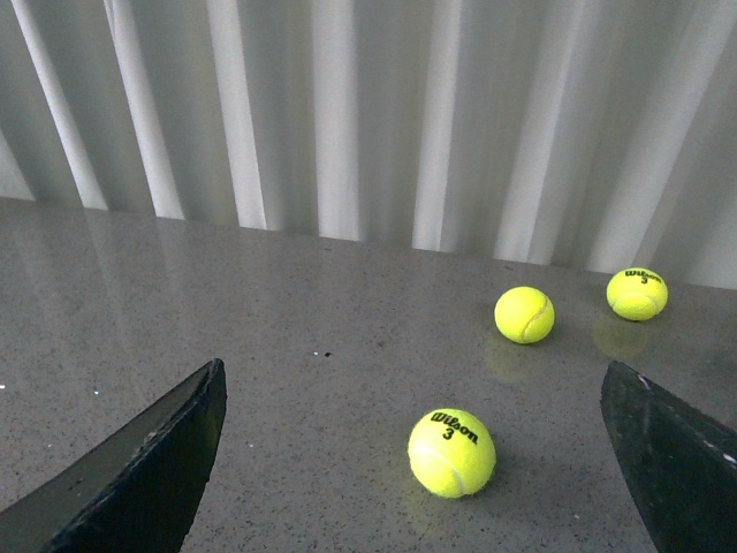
What distance separates the point at [271, 184] from the camera?
(1) 73.0 cm (2) 50.9 cm
1
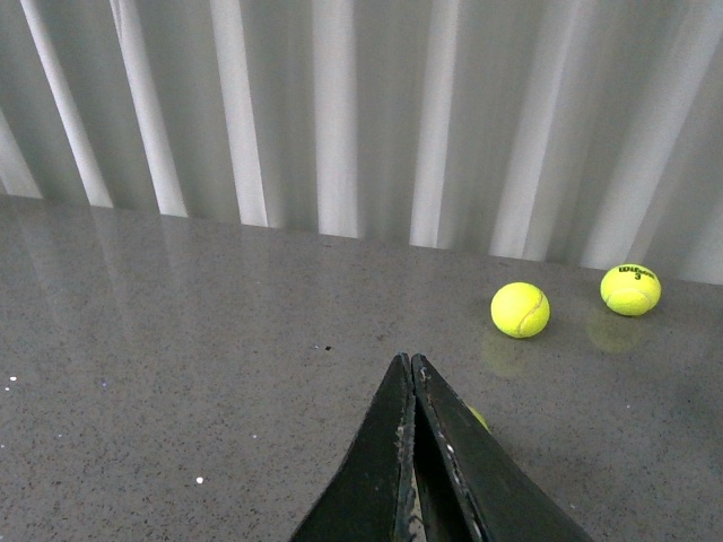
What distance separates the point at [19, 438] from the camera?
(1) 27.0 cm (2) 40.1 cm
2
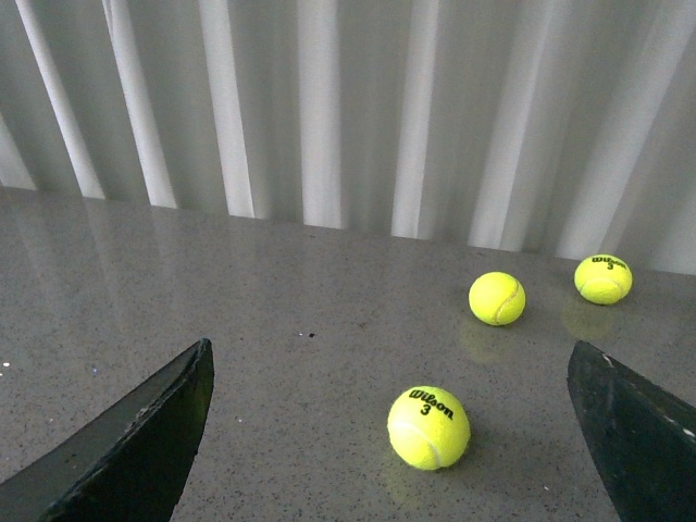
What distance separates the point at [597, 87] from the camera?
(1) 57.9 cm (2) 23.6 cm (3) 37.0 cm (4) 90.6 cm
1
